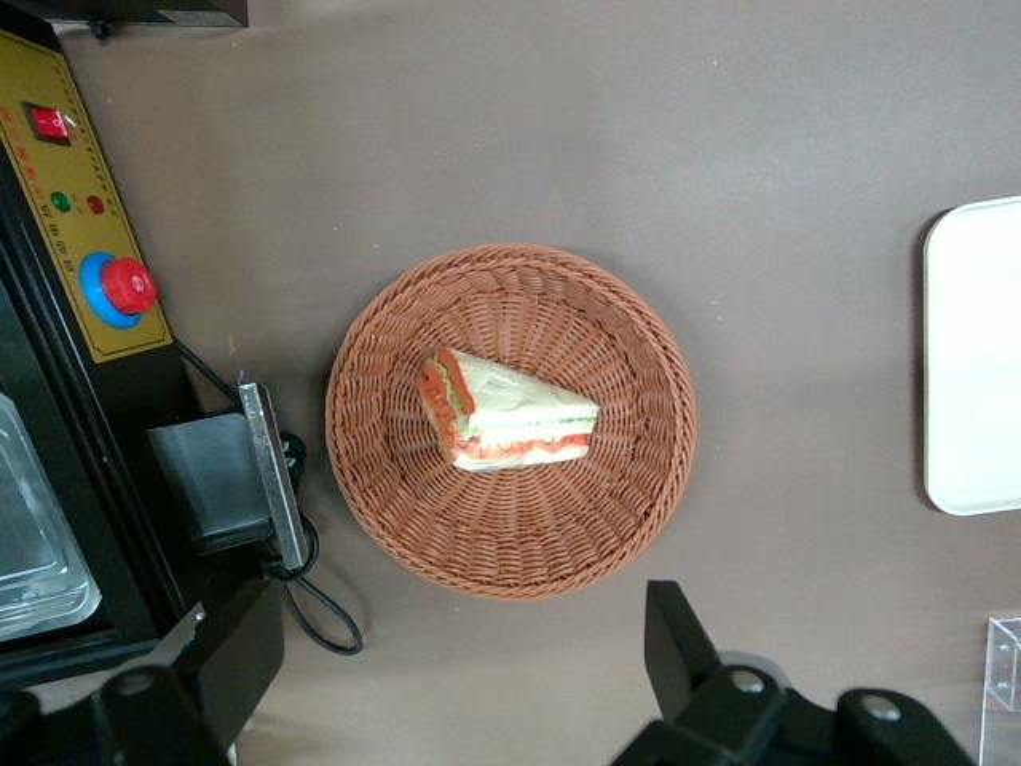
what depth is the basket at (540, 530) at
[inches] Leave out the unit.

22

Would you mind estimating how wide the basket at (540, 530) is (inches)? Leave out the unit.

11

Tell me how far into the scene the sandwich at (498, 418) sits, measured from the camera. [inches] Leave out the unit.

16

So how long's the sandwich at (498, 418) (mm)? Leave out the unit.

141

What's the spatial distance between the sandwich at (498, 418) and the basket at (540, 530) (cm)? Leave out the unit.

17

